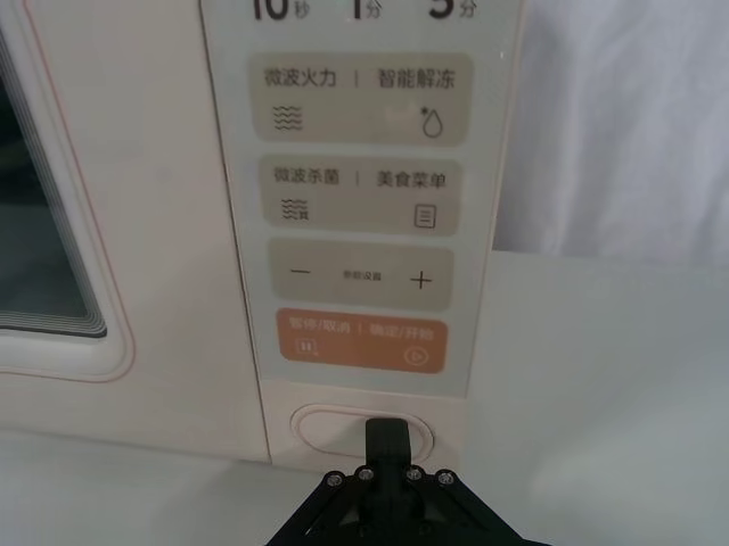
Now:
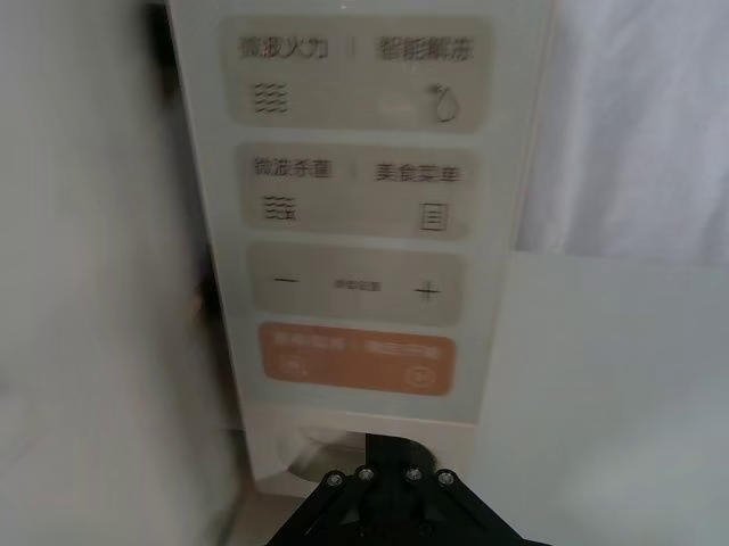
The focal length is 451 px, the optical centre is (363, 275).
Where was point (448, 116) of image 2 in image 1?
[434, 133]
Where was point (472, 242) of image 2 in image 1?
[458, 238]
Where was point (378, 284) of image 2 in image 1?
[380, 274]
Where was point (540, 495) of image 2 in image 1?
[529, 472]
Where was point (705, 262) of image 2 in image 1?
[698, 263]
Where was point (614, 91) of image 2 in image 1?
[606, 100]
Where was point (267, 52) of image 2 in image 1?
[286, 82]
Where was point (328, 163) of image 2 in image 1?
[336, 171]
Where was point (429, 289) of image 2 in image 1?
[423, 278]
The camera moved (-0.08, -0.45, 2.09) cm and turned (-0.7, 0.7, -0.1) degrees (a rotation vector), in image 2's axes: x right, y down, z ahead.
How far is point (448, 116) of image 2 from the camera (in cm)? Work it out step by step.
Same point in image 1: (434, 133)
Lens distortion: small
Without the rotation = (434, 133) rotated by (0.7, -0.7, 0.1) degrees = (429, 127)
Shift in x = 429 - 448 = -19 px
Pixels from centre = 429 - 363 = 66 px
Depth = (focal length · move right - pixels from centre · move ahead) / shift = (451 · (-0.08) - 66 · 2.09) / (-19) = (-36.08 - 137.94) / (-19) = -174.02 / (-19) = 9.2 cm
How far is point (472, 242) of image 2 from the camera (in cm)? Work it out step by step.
Same point in image 1: (458, 238)
Lens distortion: small
Without the rotation = (458, 238) rotated by (0.7, -0.7, 0.1) degrees = (452, 233)
Shift in x = 452 - 472 = -20 px
Pixels from centre = 452 - 363 = 89 px
Depth = (focal length · move right - pixels from centre · move ahead) / shift = (451 · (-0.08) - 89 · 2.09) / (-20) = (-36.08 - 186.01) / (-20) = -222.09 / (-20) = 11.1 cm
